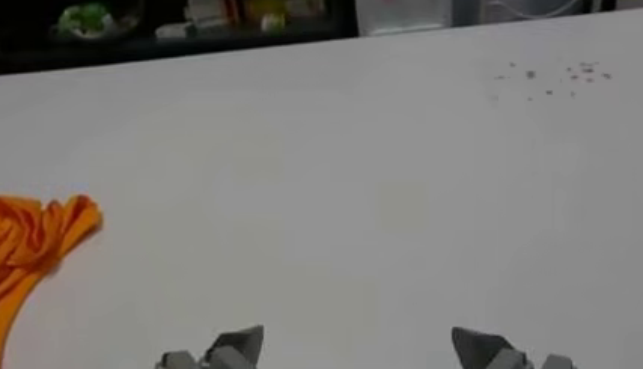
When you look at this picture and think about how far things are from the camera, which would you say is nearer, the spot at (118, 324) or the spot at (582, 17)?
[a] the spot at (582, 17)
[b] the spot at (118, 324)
[b]

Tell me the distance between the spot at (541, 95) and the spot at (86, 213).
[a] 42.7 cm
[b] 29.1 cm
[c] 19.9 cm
[a]

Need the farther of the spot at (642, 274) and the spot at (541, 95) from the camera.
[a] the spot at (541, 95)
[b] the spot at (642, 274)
[a]

